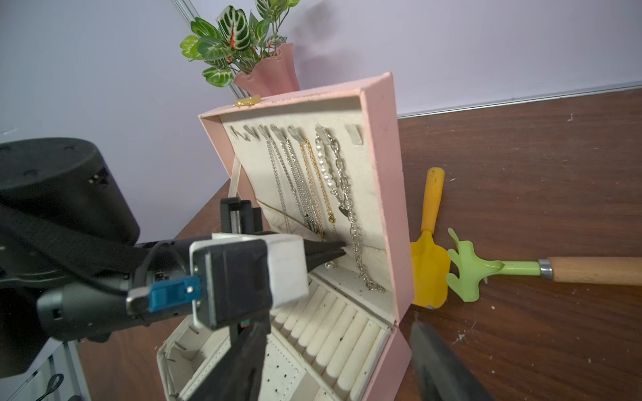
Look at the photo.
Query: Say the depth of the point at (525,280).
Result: Approx. 24.0 centimetres
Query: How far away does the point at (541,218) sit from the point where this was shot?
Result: Approx. 27.4 centimetres
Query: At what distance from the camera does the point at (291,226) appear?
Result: Approx. 28.8 centimetres
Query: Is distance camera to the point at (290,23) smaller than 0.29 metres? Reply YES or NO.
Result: NO
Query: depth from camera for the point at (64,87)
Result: Approx. 47.7 centimetres
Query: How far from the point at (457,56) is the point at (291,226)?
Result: Approx. 44.1 centimetres
